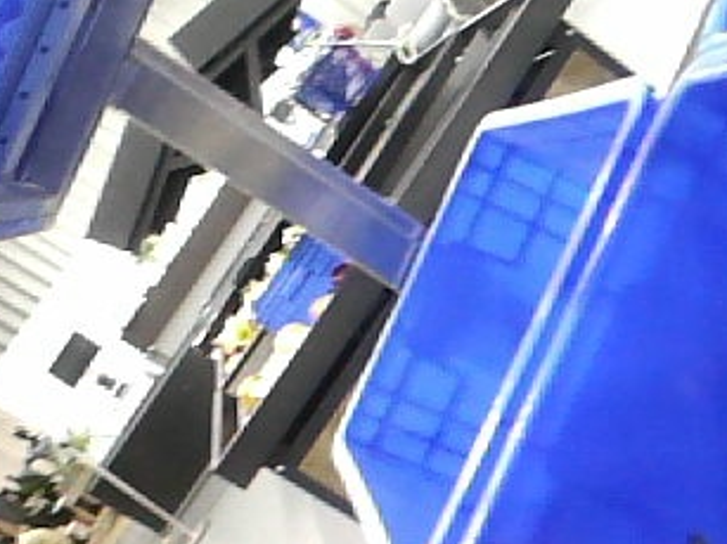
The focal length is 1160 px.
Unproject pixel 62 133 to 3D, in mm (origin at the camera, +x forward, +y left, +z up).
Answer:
(988, 241, 111)

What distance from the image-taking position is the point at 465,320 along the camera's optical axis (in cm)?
104.1

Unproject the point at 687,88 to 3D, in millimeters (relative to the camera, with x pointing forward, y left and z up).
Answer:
(554, -156, 89)

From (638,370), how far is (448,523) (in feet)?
0.454

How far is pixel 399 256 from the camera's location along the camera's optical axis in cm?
106.4

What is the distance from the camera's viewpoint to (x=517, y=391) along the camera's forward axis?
24.27 inches

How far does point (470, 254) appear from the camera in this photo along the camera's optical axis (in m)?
1.039

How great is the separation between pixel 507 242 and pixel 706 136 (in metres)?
0.476

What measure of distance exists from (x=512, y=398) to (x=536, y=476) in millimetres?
62

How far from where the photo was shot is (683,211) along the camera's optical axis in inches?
22.32

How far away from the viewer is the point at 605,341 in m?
0.566

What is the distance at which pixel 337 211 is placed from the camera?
1052 millimetres

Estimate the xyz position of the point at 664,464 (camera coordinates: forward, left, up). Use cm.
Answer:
(57.3, -15.1, -9.7)

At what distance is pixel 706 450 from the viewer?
0.576 meters

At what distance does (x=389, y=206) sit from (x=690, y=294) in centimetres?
51.2

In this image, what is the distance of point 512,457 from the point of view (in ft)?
1.849

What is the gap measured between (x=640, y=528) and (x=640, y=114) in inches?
8.63
